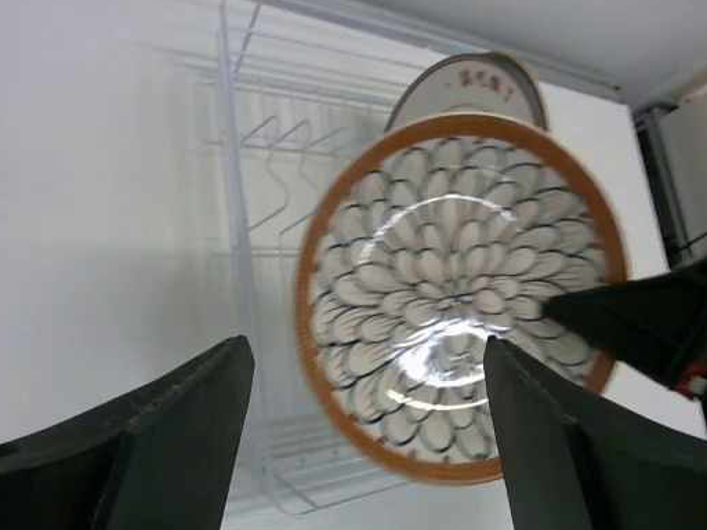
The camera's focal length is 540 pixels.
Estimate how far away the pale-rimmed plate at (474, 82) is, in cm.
52.8
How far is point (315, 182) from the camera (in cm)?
54.9
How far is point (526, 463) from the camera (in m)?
0.105
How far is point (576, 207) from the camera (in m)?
0.321
